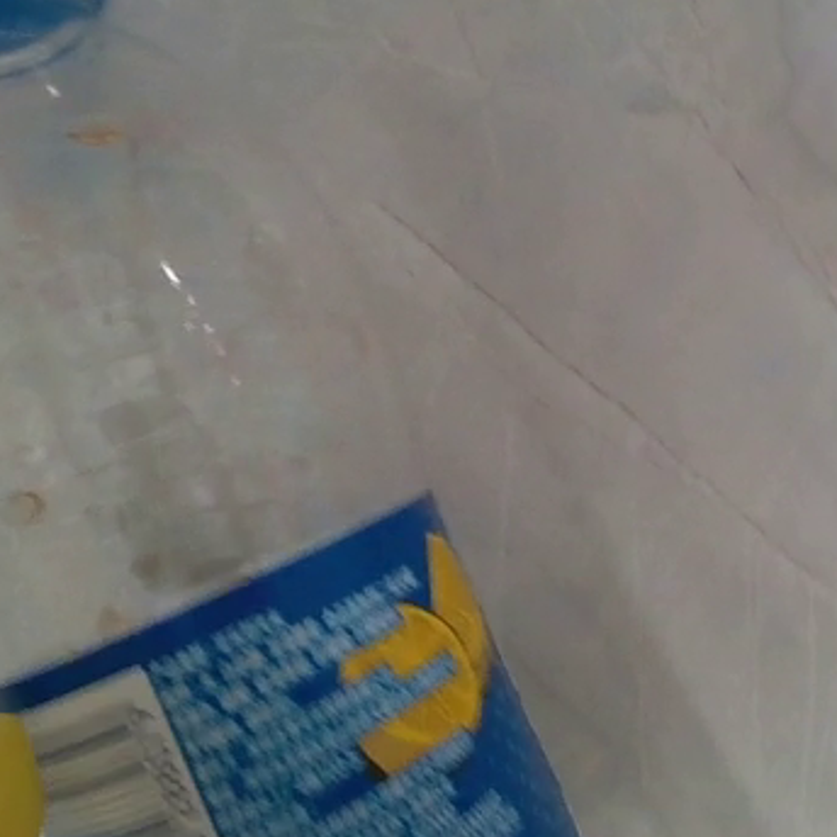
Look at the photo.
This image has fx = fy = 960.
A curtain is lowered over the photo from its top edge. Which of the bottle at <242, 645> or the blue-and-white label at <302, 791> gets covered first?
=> the bottle
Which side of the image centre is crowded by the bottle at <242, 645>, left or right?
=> left
